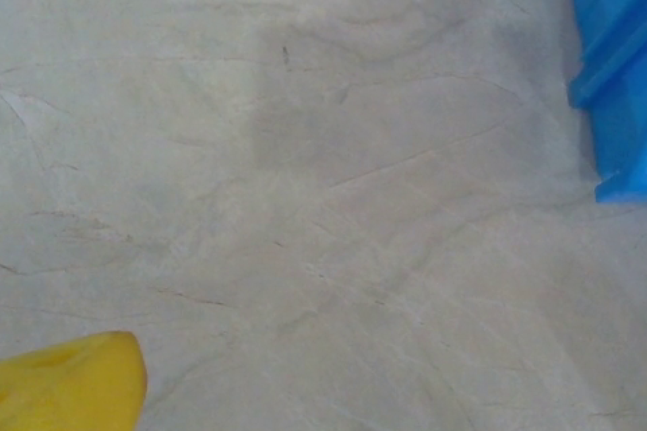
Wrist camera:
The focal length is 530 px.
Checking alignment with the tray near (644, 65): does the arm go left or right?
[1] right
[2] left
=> [1] right
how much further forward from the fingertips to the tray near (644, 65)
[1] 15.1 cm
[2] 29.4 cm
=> [1] 15.1 cm
